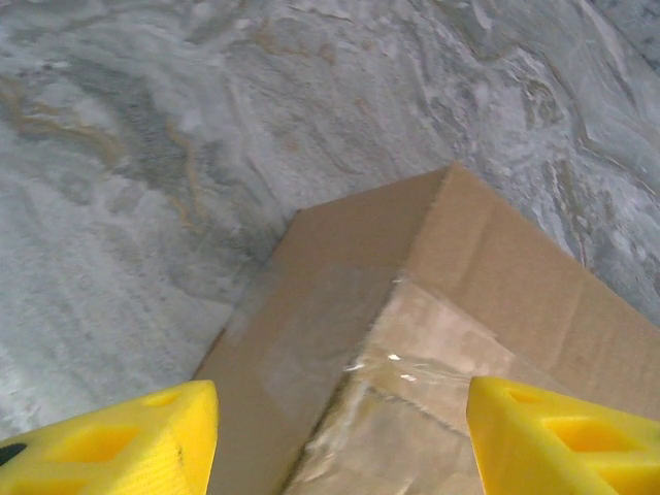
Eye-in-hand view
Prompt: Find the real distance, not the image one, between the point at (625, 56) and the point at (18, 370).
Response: about 58.1 centimetres

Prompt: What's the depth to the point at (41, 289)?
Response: about 21.7 centimetres

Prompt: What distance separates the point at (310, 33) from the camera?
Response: about 28.3 centimetres

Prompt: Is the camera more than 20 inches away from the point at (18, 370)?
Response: no

